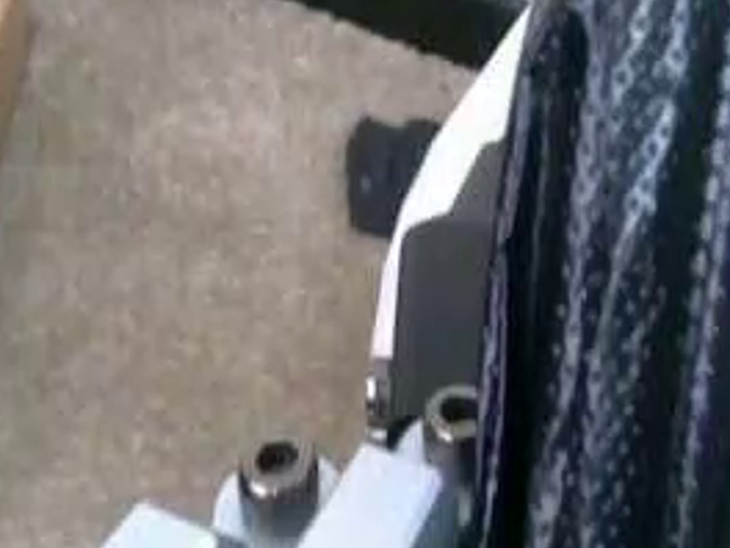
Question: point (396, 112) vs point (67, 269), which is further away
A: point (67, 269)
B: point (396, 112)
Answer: B

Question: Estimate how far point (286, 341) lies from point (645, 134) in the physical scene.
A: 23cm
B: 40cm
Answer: B

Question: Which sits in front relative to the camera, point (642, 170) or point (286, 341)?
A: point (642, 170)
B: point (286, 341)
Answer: A

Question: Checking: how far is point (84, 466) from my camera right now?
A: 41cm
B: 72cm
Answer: A

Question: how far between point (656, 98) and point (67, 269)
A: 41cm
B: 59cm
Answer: A

